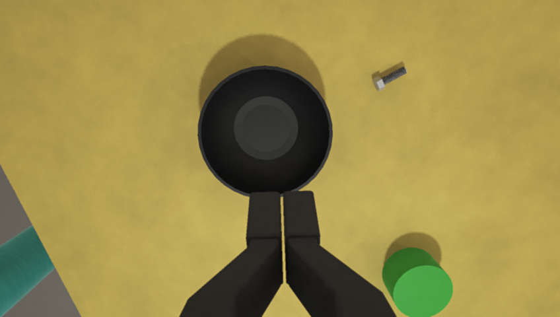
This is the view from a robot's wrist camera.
In camera coordinates, the bowl seen at x=265, y=131 has a depth of 14.0 inches.
The depth of pixel x=111, y=209 is 14.7 inches.
The depth of the cylinder seen at x=417, y=282 is 14.3 inches.
From where the picture was taken, the bolt seen at x=387, y=78 is about 13.4 inches away.
From where the picture was taken, pixel x=426, y=122 is about 14.2 inches away.
Along the camera's viewing axis, pixel x=152, y=45 is 13.2 inches out.
distance from the cylinder seen at x=417, y=282 to pixel x=421, y=62 is roughly 8.9 inches
The actual distance between the bolt seen at x=387, y=78 and the bowl seen at x=265, y=131 is close to 5.2 inches.
